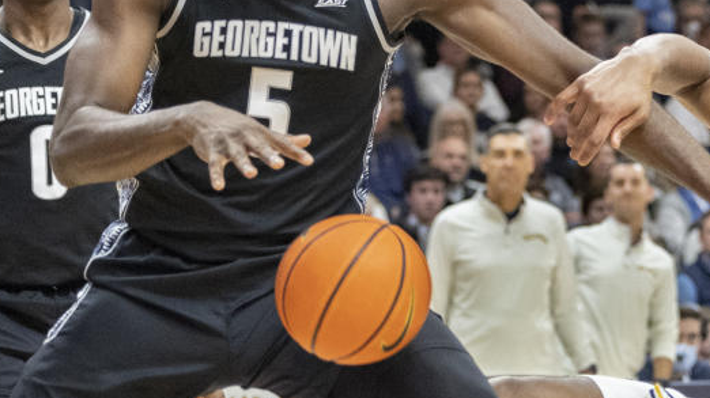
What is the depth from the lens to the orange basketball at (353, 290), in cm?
385.7
